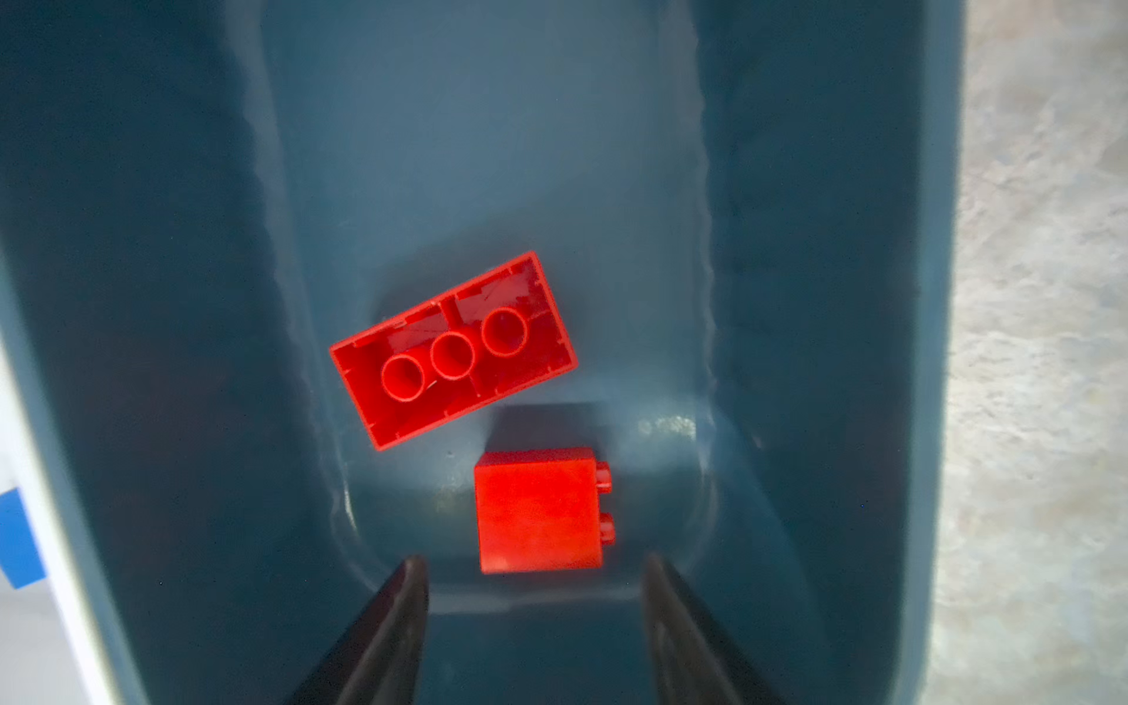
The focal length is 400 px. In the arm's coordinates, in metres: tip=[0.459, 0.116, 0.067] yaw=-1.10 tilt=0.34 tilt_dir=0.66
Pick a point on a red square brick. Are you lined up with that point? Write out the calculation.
Red square brick: pixel (536, 509)
Going straight down, the gripper lands at: (537, 509)
Gap right in the image ≈ 0.000 m
Gap up in the image ≈ 0.000 m
Image right, in the arm's axes = (cos(yaw), sin(yaw)) = (cos(-1.10), sin(-1.10)) = (0.454, -0.891)
Image up, in the arm's axes = (-sin(yaw), cos(yaw)) = (0.891, 0.454)
Move = gap right * image right + gap up * image up = 0.000 * (0.454, -0.891) + 0.000 * (0.891, 0.454) = (0.000, 0.000) m
Goal = tip + move = (0.459, 0.116) + (0.000, 0.000) = (0.459, 0.116) m
Length of the move = sqrt(0.000^2 + 0.000^2) = 0.000 m
Lined up (within 0.02 m)? 0.000 < 0.02, so yes
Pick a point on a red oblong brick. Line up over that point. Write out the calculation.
Red oblong brick: pixel (455, 352)
Going straight down, the gripper lands at: (537, 509)
Gap right in the image ≈ -0.024 m
Gap up in the image ≈ 0.047 m
Image right, in the arm's axes = (cos(yaw), sin(yaw)) = (cos(-1.10), sin(-1.10)) = (0.454, -0.891)
Image up, in the arm's axes = (-sin(yaw), cos(yaw)) = (0.891, 0.454)
Move = gap right * image right + gap up * image up = -0.024 * (0.454, -0.891) + 0.047 * (0.891, 0.454) = (0.031, 0.043) m
Goal = tip + move = (0.459, 0.116) + (0.031, 0.043) = (0.490, 0.159) m
Length of the move = sqrt(0.031^2 + 0.043^2) = 0.053 m
Lined up to begin with (within 0.02 m)? 0.053 >= 0.02, so no
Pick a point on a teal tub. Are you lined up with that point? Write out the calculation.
Teal tub: pixel (183, 304)
Going straight down, the gripper lands at: (537, 509)
Gap right in the image ≈ -0.090 m
Gap up in the image ≈ 0.061 m
Image right, in the arm's axes = (cos(yaw), sin(yaw)) = (cos(-1.10), sin(-1.10)) = (0.454, -0.891)
Image up, in the arm's axes = (-sin(yaw), cos(yaw)) = (0.891, 0.454)
Move = gap right * image right + gap up * image up = -0.090 * (0.454, -0.891) + 0.061 * (0.891, 0.454) = (0.013, 0.108) m
Goal = tip + move = (0.459, 0.116) + (0.013, 0.108) = (0.472, 0.224) m
Length of the move = sqrt(0.013^2 + 0.108^2) = 0.109 m
Lined up (within 0.02 m)? 0.109 >= 0.02, so no
